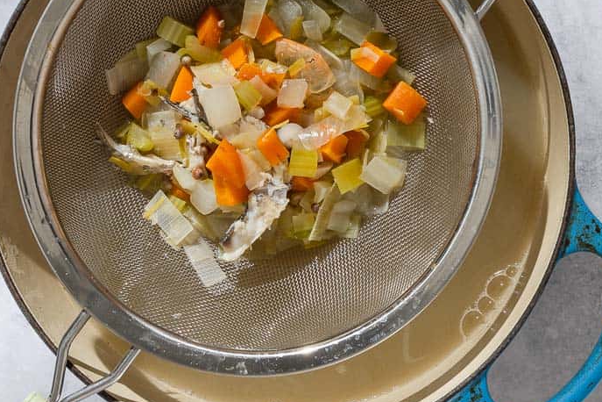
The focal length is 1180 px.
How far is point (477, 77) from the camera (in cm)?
48.3
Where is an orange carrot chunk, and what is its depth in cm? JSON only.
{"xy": [228, 175], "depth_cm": 48.8}
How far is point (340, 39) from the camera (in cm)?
51.0
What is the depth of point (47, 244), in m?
0.482
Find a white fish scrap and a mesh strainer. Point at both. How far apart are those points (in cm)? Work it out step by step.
White fish scrap: pixel (255, 218), depth ≈ 49.3 cm
Mesh strainer: pixel (292, 281), depth ≈ 51.6 cm
Difference in the image plane ≈ 3.2 cm
Depth difference = 51.6 − 49.3 = 2.3 cm
Total distance = √(difference in the image plane² + depth difference²) = √(3.2² + 2.3²) = 3.9 cm
